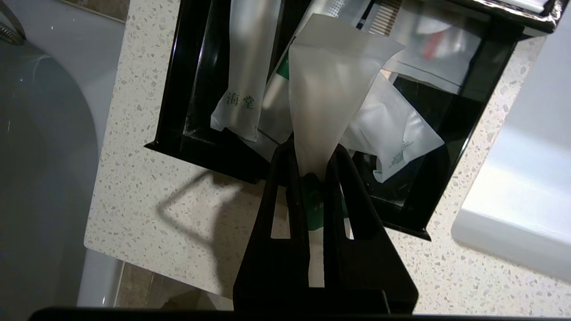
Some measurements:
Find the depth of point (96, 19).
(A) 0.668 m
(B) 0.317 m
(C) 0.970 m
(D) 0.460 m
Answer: D
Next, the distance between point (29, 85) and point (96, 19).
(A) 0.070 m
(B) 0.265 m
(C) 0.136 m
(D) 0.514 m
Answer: D
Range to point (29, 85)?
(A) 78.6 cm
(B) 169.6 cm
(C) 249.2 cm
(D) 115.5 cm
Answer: A
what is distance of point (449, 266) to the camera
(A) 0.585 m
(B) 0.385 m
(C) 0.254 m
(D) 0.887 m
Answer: C
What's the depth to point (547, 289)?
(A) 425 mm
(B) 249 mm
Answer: B
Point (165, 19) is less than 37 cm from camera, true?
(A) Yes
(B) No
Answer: A
